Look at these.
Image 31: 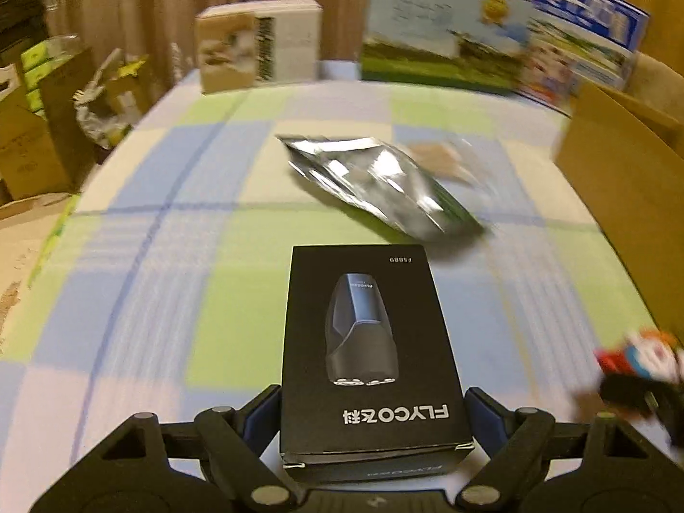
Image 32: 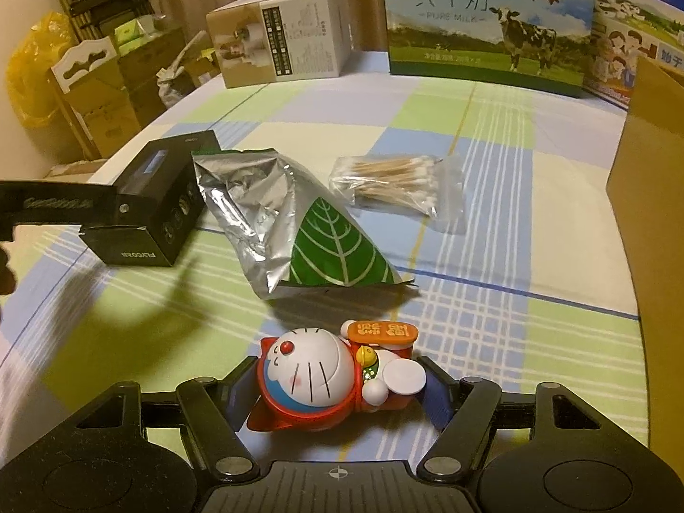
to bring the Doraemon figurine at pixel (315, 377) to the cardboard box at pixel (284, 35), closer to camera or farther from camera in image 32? farther
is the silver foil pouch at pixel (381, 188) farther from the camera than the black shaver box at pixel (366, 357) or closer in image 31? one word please farther
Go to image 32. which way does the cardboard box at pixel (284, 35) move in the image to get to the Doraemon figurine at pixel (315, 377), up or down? down
